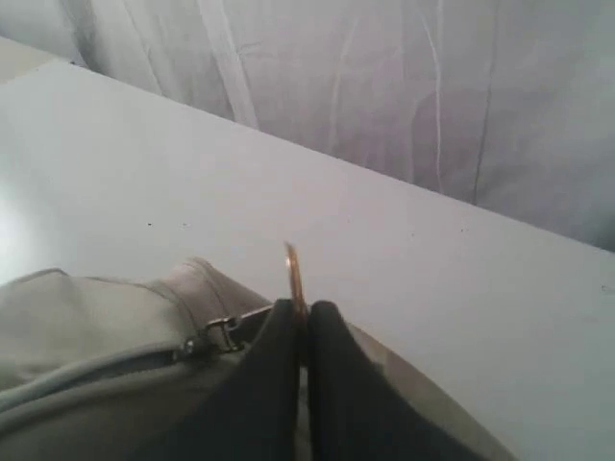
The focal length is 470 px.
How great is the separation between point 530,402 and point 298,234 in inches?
9.61

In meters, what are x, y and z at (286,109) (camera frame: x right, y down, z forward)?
(-0.029, -0.147, 0.697)

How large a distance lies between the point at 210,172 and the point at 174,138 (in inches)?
4.56

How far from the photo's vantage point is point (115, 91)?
814 millimetres

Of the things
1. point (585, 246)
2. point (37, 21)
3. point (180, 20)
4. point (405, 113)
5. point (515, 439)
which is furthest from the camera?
point (37, 21)

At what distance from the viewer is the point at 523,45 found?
0.428 meters

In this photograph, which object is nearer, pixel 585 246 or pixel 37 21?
pixel 585 246

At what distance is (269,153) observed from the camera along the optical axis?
0.593 m

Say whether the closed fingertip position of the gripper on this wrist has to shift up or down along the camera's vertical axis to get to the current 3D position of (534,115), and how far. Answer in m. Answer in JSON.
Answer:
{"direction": "up", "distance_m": 0.122}

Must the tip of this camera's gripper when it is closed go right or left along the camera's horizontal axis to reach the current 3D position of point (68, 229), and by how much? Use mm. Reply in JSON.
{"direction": "left", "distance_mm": 269}

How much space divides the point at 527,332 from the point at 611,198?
0.189 m

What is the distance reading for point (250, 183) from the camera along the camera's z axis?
0.549m

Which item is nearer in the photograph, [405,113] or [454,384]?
[454,384]

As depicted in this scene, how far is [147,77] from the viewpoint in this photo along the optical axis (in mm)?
912

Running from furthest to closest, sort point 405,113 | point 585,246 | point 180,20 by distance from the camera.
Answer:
point 180,20
point 405,113
point 585,246

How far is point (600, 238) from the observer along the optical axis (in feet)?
1.566

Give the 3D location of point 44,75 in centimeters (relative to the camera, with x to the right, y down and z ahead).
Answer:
(-50.9, -26.2, 93.0)

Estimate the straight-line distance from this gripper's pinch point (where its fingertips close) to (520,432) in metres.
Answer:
0.249

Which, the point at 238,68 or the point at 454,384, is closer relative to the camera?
the point at 454,384

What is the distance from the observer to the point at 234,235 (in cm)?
48.6

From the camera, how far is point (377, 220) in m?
0.469

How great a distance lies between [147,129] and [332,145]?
0.270 metres

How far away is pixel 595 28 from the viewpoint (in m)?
0.384

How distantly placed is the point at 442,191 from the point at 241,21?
14.08 inches

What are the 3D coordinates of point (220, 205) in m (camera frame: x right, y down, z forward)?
(-0.096, -0.005, 0.529)

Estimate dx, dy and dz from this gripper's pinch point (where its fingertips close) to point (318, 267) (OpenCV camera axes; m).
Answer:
(0.011, 0.021, 0.314)

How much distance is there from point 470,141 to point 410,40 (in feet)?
0.414
